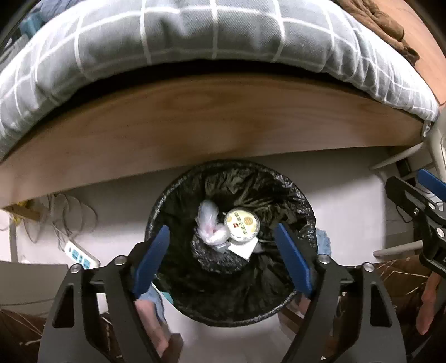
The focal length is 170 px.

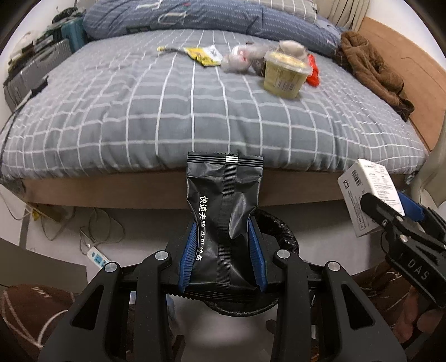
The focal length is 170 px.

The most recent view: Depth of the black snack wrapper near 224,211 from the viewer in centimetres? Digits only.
11.8
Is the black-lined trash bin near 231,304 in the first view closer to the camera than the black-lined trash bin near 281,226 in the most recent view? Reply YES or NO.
YES
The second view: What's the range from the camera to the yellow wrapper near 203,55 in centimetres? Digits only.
33.1
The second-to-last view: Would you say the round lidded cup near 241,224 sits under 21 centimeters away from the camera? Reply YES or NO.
NO
